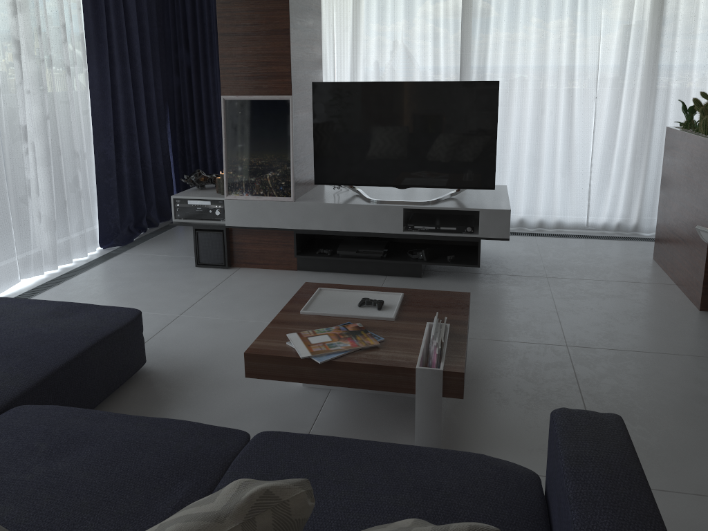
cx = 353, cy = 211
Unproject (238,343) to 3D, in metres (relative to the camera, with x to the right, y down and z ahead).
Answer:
(-0.59, 0.68, 3.12)

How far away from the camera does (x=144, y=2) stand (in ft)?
17.1

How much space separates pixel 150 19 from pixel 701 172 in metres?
4.48

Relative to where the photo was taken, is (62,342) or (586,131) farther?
(586,131)

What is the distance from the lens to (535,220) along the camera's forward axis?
17.4 feet

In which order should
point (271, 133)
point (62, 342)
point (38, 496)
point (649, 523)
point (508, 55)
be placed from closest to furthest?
point (649, 523), point (38, 496), point (62, 342), point (271, 133), point (508, 55)

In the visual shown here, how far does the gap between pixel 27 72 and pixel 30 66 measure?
0.10 meters

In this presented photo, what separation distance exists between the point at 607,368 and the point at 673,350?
1.45ft

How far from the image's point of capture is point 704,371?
9.14 ft

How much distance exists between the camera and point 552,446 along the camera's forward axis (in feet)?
4.91

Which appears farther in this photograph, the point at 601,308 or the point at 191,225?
the point at 191,225

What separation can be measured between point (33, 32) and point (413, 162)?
264cm

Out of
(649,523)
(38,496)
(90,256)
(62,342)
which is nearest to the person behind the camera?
(649,523)

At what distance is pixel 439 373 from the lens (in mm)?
2099

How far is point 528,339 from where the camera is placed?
3.13 meters

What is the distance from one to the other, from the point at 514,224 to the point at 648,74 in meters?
1.60

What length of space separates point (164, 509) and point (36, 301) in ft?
5.86

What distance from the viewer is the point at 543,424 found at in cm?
238

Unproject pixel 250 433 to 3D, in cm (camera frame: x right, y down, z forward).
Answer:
(-40, 85, 233)

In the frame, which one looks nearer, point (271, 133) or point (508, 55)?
point (271, 133)

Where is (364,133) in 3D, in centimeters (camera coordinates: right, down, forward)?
(7, -52, 411)

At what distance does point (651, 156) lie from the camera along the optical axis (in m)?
5.02

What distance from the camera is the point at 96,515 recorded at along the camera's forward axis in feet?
4.77
